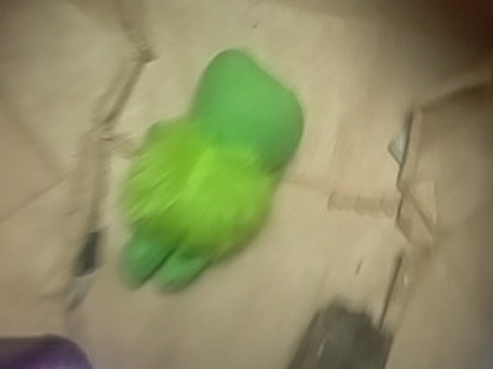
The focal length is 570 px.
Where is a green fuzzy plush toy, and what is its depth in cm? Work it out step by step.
Position in the image: (207, 166)
Opposite edges: (152, 278), (263, 71)
Size in pixels = √((263 - 152)² + (278 - 71)²) = 235 px
Real size ≈ 7.5 cm
Depth = focal length · real size / size in pixels = 570 · 7.5 / 235 = 18.2 cm
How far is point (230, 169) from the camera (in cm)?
17.0
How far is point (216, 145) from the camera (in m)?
0.17
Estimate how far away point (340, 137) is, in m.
0.20
